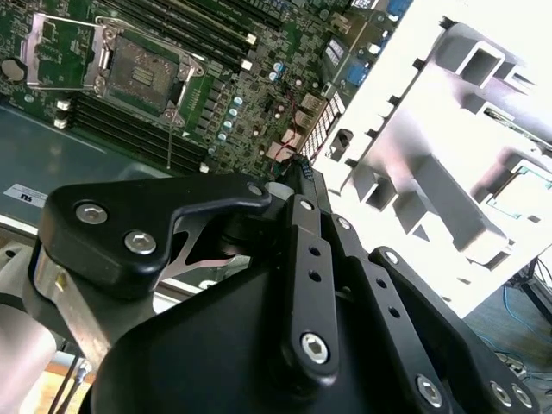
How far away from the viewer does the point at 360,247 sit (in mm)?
120

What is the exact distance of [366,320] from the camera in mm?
86

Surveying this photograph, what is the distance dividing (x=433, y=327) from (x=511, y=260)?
1.468ft

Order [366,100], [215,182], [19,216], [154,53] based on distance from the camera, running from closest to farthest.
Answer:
[215,182]
[366,100]
[19,216]
[154,53]

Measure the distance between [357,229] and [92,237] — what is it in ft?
1.283

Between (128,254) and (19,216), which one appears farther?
(19,216)

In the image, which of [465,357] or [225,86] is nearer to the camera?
[465,357]

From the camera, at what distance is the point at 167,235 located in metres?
0.081

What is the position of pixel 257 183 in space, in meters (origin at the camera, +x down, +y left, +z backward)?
(-0.007, 0.006, -0.122)

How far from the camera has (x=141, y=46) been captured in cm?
31.0

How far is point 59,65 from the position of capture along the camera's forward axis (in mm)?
324

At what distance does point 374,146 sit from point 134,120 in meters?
0.253

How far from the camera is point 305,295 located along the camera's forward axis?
0.078 metres

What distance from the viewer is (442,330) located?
9.6 centimetres

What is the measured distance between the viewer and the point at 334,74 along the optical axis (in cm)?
22.4

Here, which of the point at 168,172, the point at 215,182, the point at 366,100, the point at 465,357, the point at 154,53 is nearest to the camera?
the point at 465,357

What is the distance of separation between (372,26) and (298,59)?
12.1 cm

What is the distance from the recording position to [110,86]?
329 mm

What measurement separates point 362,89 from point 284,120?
16.7 cm

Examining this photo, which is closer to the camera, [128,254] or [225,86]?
[128,254]

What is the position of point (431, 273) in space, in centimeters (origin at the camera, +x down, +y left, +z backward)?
(9.6, -21.7, -47.0)

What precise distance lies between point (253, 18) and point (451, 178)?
0.237 m

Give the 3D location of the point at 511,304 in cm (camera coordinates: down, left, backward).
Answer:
(48.2, -114.2, -163.4)
